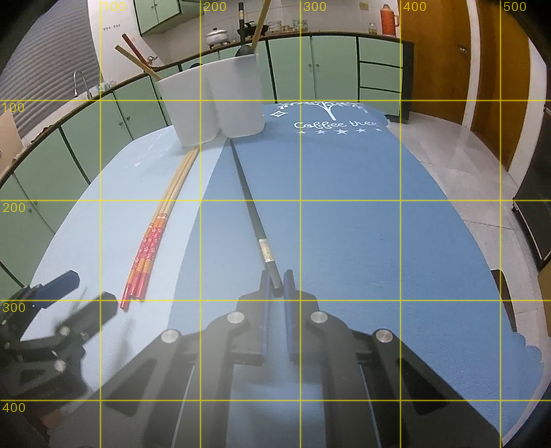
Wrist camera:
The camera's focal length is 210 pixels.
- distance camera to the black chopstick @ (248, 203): 18.2cm.
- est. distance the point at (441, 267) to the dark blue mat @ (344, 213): 9.0cm.
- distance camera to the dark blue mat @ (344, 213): 16.4cm.
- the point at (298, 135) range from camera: 26.9cm.
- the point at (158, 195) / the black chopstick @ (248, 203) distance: 12.3cm.
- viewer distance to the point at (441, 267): 11.7cm.
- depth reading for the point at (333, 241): 14.7cm.
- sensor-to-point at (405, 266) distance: 12.4cm.
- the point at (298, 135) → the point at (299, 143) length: 2.2cm.
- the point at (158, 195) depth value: 22.1cm.
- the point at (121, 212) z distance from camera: 21.4cm.
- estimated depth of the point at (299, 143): 25.5cm.
